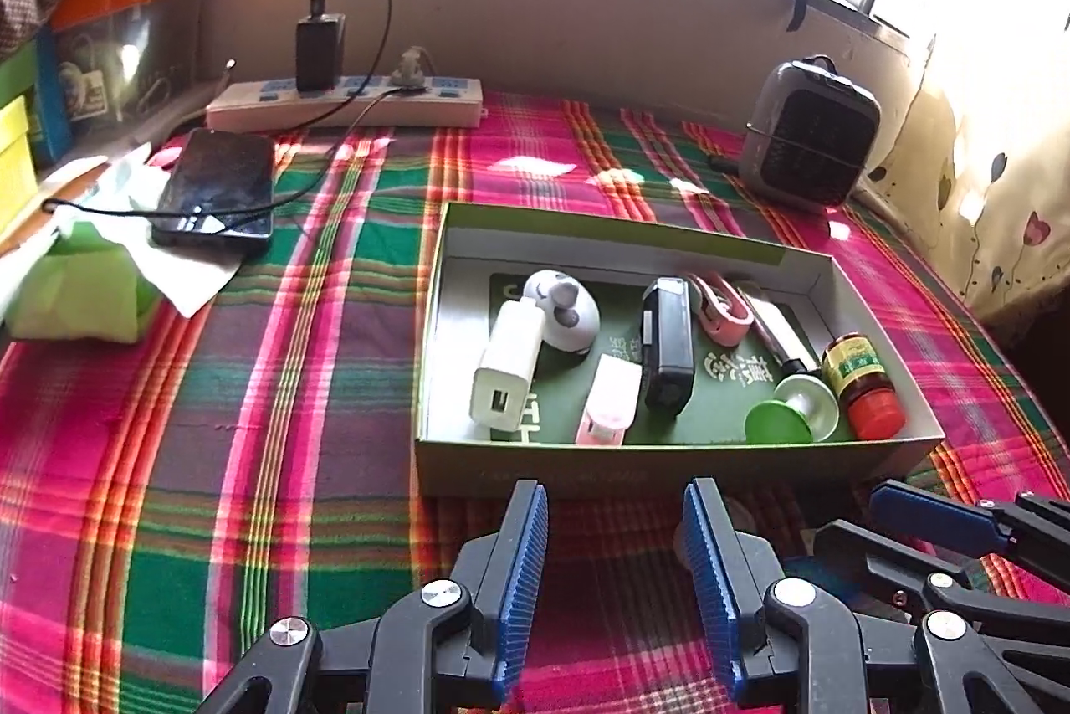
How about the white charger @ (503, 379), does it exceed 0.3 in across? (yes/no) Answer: yes
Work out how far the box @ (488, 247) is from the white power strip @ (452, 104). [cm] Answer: 20.5 cm
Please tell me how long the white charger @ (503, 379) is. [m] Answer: 0.053 m
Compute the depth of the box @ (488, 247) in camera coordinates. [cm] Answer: 26.7 cm
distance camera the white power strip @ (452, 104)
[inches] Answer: 15.0 in
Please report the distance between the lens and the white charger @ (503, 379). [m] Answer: 0.179 m
